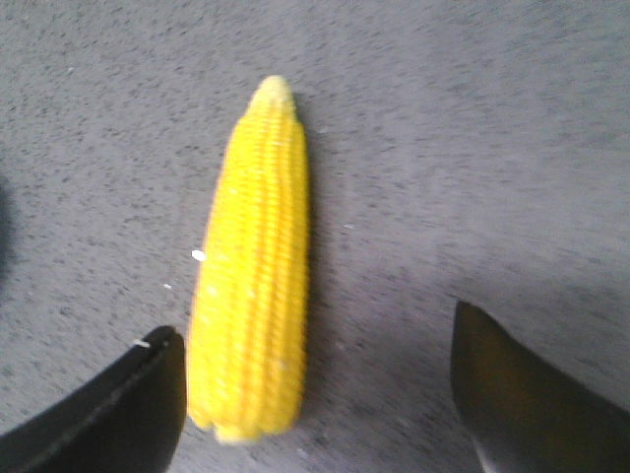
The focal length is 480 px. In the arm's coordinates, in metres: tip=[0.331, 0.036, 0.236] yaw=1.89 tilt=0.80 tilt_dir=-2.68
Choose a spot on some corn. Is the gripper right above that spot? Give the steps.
Corn: pixel (246, 362)
Where the gripper would land: (363, 401)
Error right in the picture ≈ -0.044 m
Error up in the picture ≈ 0.013 m
Picture right, in the arm's axes = (cos(yaw), sin(yaw)) = (cos(1.89), sin(1.89)) = (-0.314, 0.949)
Picture up, in the arm's axes = (-sin(yaw), cos(yaw)) = (-0.949, -0.314)
Move = error right × picture right + error up × picture up = -0.044 × (-0.314, 0.949) + 0.013 × (-0.949, -0.314) = (0.001, -0.046) m
Target = tip + move = (0.331, 0.036) + (0.001, -0.046) = (0.332, -0.010) m
Length of the move = √(0.001² + (-0.046)²) = 0.046 m
Lined up (within 0.02 m)? 0.046 ≥ 0.02, so no
